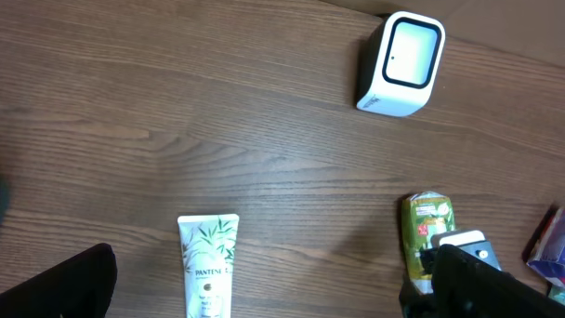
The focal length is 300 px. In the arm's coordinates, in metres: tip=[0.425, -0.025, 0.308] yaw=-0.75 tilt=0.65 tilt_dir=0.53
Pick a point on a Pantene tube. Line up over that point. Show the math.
Pantene tube: at (208, 231)
Going straight down, the gripper lands at: (219, 216)
Gap right in the picture ~ -0.013 m
Gap up in the picture ~ -0.019 m
Picture right, in the arm's axes = (cos(yaw), sin(yaw)) = (cos(-0.75), sin(-0.75)) = (0.732, -0.682)
Picture up, in the arm's axes = (-sin(yaw), cos(yaw)) = (0.682, 0.732)
Move = gap right * picture right + gap up * picture up = -0.013 * (0.732, -0.682) + (-0.019) * (0.682, 0.732) = (-0.022, -0.005) m
New position = tip + move = (0.425, -0.025) + (-0.022, -0.005) = (0.403, -0.030) m
Length of the move = sqrt((-0.022)**2 + (-0.005)**2) = 0.023 m
Lined up before the move (within 0.02 m)? 0.023 >= 0.02, so no
